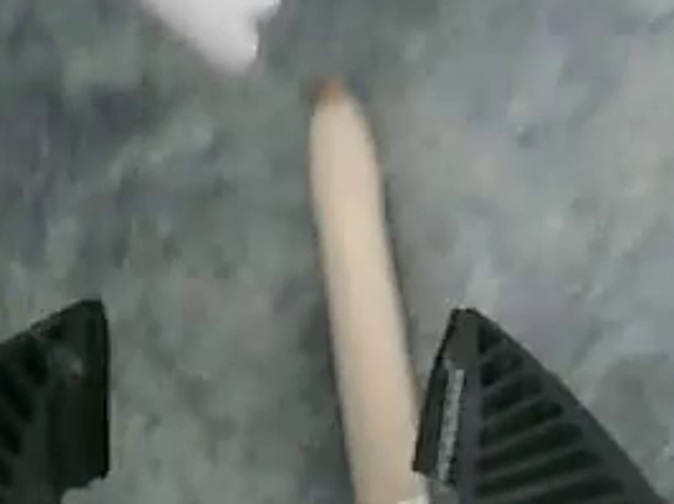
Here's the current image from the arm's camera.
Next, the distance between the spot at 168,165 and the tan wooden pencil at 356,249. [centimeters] 3.3
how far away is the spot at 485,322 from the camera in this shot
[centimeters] 13.0
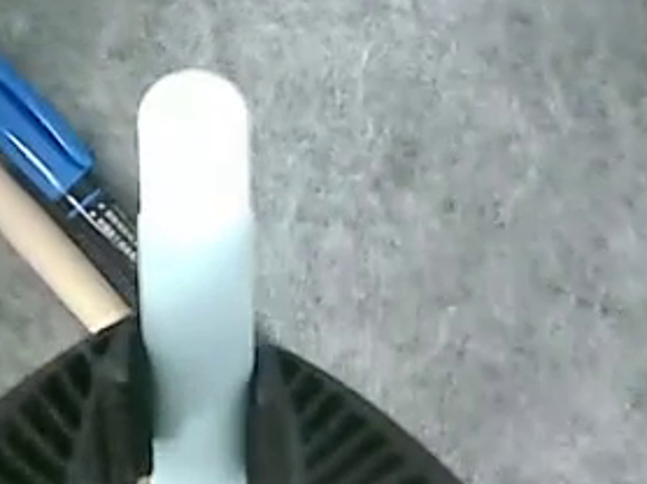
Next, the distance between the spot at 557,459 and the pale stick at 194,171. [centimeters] 17.7
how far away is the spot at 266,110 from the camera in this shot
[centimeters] 24.4
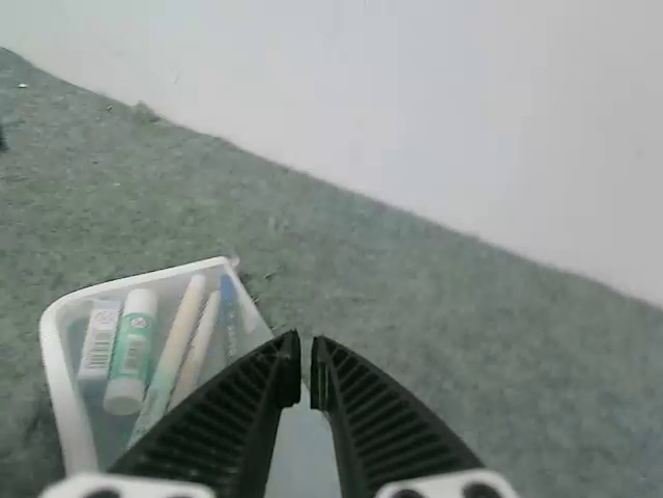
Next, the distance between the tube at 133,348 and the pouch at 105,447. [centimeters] 5.8
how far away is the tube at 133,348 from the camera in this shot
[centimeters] 28.4
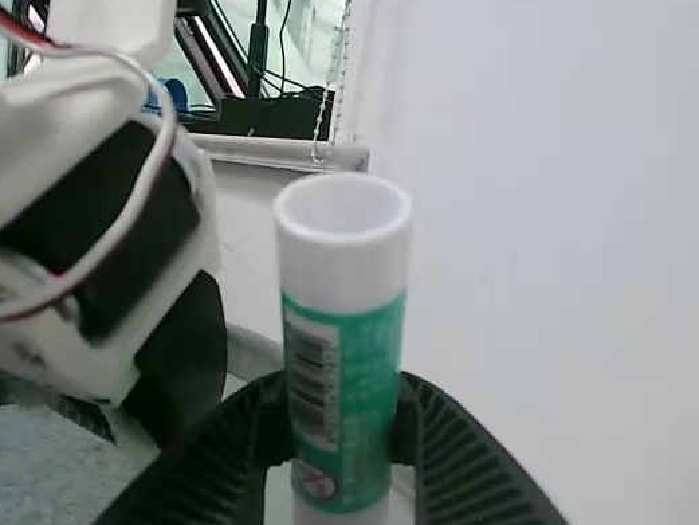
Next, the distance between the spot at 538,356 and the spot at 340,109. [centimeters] 29.1
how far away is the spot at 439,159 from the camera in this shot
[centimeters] 48.5
